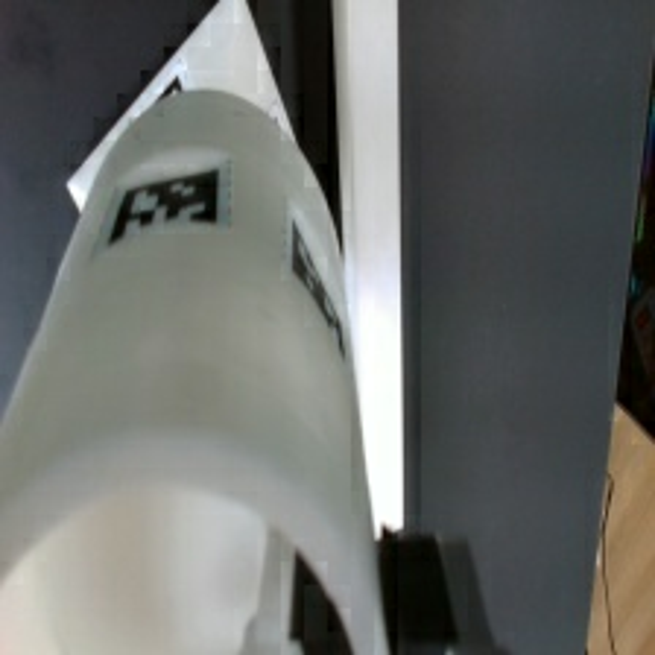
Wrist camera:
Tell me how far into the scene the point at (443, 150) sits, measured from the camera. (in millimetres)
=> About 232mm.
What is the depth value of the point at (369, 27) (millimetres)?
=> Its depth is about 182mm.
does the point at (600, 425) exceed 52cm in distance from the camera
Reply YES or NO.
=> NO
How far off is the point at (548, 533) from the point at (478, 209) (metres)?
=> Somewhere around 0.138m.
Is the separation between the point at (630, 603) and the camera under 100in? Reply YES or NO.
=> YES
